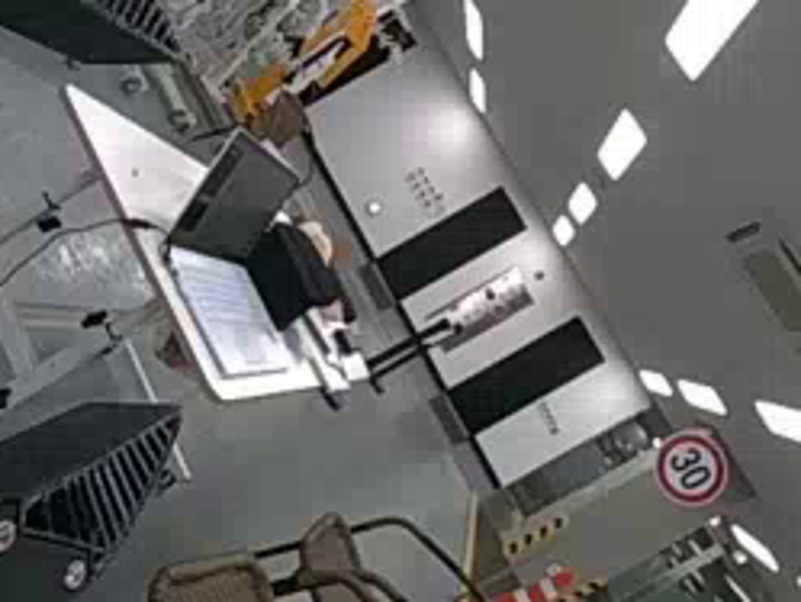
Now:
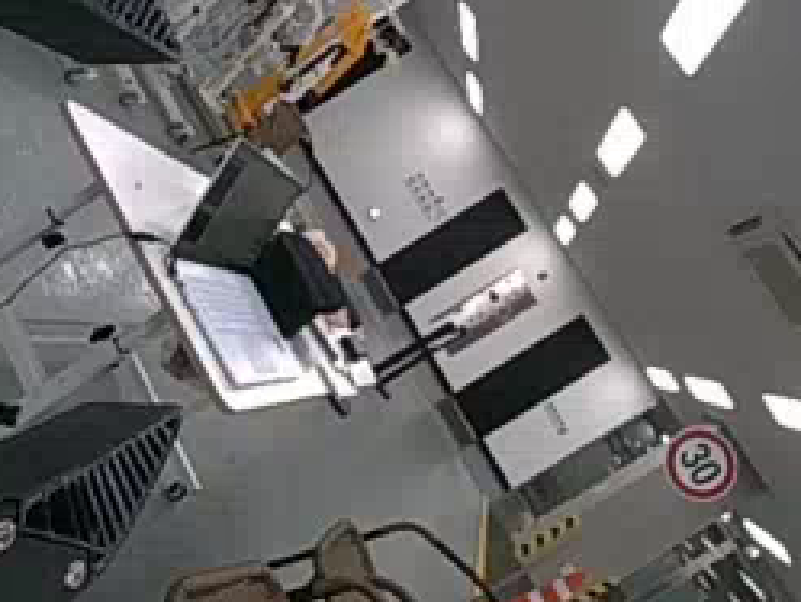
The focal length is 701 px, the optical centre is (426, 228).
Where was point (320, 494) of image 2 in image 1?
[309, 486]
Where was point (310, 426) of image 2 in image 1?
[301, 418]
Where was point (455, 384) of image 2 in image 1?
[448, 381]
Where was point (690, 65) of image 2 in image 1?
[693, 69]
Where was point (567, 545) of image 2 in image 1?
[555, 545]
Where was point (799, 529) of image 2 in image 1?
[786, 536]
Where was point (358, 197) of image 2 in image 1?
[358, 191]
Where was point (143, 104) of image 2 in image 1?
[144, 91]
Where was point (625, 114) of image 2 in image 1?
[627, 116]
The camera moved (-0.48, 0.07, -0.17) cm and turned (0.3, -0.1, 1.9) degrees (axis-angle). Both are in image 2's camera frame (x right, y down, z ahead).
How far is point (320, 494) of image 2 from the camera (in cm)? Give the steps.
In image 1: (309, 486)
Lens distortion: small
Corrected for the turn = (309, 486) rotated by (-0.3, 0.1, -1.9) degrees = (319, 494)
Disparity in x = 319 - 320 = -1 px, too small to triangulate
Depth by eye ≈ 344.4 cm
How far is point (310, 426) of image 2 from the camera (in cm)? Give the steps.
In image 1: (301, 418)
Lens distortion: small
Corrected for the turn = (301, 418) rotated by (-0.3, 0.1, -1.9) degrees = (309, 426)
Disparity in x = 309 - 310 = -1 px, too small to triangulate
Depth by eye ≈ 396.3 cm
